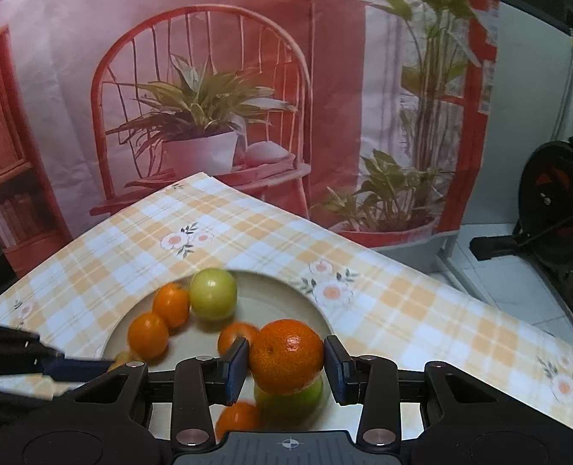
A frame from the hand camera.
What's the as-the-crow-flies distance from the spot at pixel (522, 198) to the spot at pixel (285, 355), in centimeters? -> 135.3 centimeters.
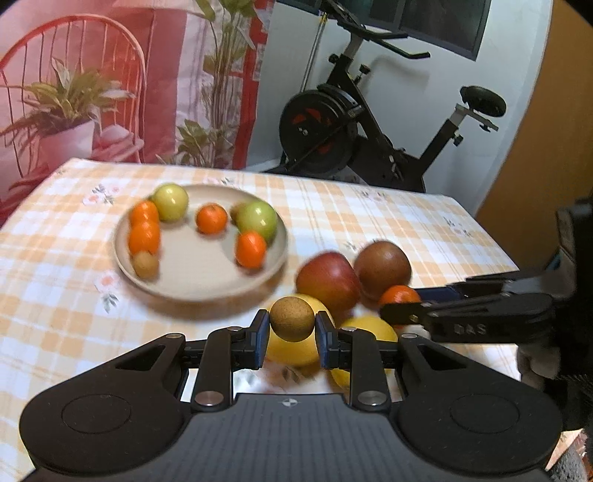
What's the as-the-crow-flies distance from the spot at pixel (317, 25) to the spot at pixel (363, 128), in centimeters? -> 79.9 centimeters.
